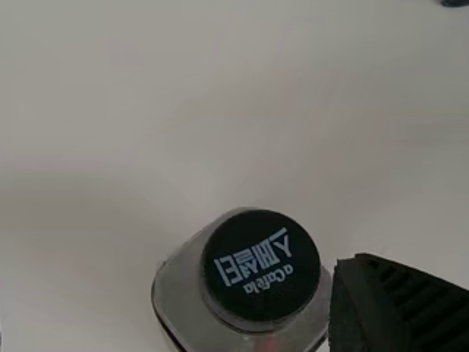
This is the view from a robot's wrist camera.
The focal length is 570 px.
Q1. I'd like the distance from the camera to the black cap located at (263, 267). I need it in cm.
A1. Somewhere near 18.4 centimetres.

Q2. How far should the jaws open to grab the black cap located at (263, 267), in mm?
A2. It measures about 38 millimetres.

